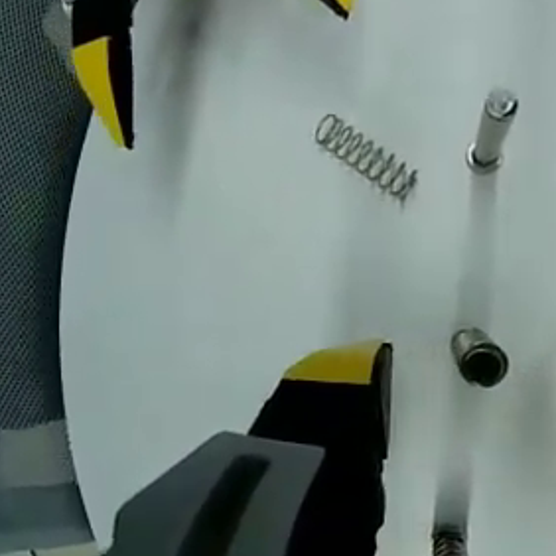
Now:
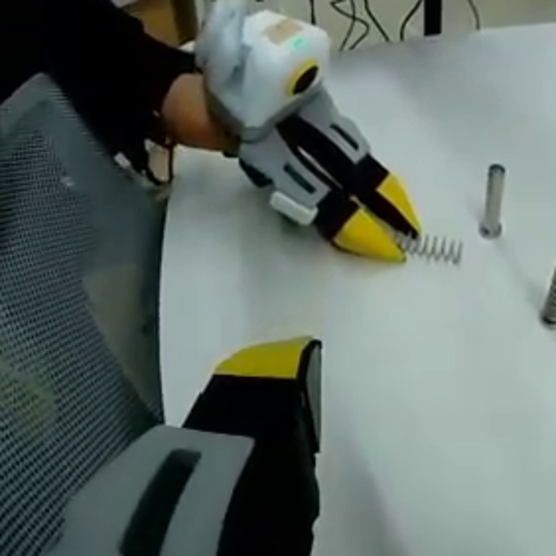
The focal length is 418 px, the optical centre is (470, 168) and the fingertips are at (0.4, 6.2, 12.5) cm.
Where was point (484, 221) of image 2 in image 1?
[476, 148]
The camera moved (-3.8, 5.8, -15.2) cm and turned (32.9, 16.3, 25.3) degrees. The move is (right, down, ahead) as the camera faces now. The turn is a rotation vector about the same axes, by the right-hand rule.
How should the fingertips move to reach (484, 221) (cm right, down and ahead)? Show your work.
Match in image 1: (476, 148)
Lens distortion: small
With the camera's turn undone = (476, 148) rotated by (-32.9, -16.3, -25.3) degrees = (396, 438)
Disparity in y = 438 − 221 = 217 px
Pixels from centre = 438 − 168 = 270 px
Depth = (focal length × move down − pixels from centre × move ahead) ÷ disparity = (418 × 5.8 − 270 × (-15.2)) ÷ 217 = (2424.4 − (-4104)) ÷ 217 = 6528.4 ÷ 217 = 30.1 cm
Right of the camera = (x − centre x) × depth ÷ focal length = (484 − 470) × 30.1 ÷ 418 = 1.0 cm
Down from the camera = (y − centre y) × depth ÷ focal length = (221 − 168) × 30.1 ÷ 418 = 3.8 cm
From the fingertips = (right, down, depth) − fingertips = (1.0, 3.8, 30.1) − (0.4, 6.2, 12.5) = (0.6, -2.4, 17.6) cm
Would the fingertips close on that exact spot? no
